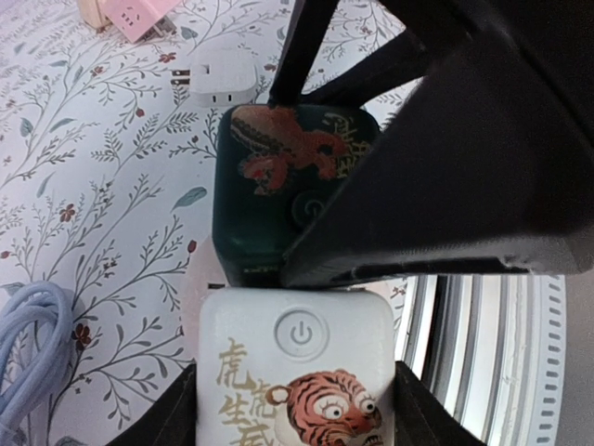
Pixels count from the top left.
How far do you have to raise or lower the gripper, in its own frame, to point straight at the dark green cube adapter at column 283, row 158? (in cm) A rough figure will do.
Move 6 cm up.

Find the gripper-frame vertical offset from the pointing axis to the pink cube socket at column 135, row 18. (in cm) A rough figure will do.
You'd move 17 cm up.

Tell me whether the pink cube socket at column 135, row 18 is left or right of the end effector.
Left, I think.

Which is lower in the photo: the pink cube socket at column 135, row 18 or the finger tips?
In the photo, the finger tips appear lower than the pink cube socket at column 135, row 18.

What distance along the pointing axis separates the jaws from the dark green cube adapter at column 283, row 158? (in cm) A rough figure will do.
Something like 3 cm.

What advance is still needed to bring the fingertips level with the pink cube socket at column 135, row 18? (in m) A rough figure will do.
0.24 m ahead.

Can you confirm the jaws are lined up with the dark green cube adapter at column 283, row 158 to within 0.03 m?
no

